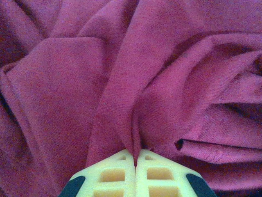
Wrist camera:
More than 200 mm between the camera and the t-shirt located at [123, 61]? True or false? false
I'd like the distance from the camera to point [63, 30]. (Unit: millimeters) 112 mm
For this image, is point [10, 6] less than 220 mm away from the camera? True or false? true
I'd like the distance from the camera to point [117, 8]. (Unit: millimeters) 103 mm
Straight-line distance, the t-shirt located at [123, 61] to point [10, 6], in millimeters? 103 mm
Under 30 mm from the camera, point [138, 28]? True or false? false
